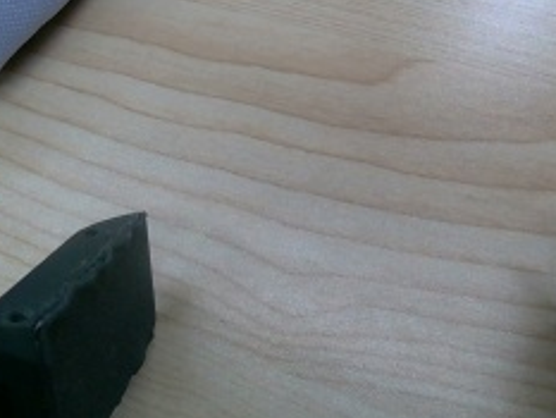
### What depth would a depth sensor at the camera report for the spot at pixel [242, 56]?
0.137 m

### how far away is the spot at pixel [363, 275] from the camera in this shot
0.106 m

### Between the spot at pixel [452, 192] and the spot at pixel [550, 380], which is nearer the lens?
The spot at pixel [550, 380]

### Check whether the distance from the camera to the spot at pixel [499, 223] exceeds 0.2 m.
No

### Between the spot at pixel [280, 72] and the spot at pixel [251, 240], which is further from where the shot was taken?
The spot at pixel [280, 72]

### How far from the spot at pixel [550, 380] is the spot at pixel [363, 275]?
0.040 m

### Distance of the spot at pixel [452, 192] relative to the spot at pixel [242, 56]?
0.065 m

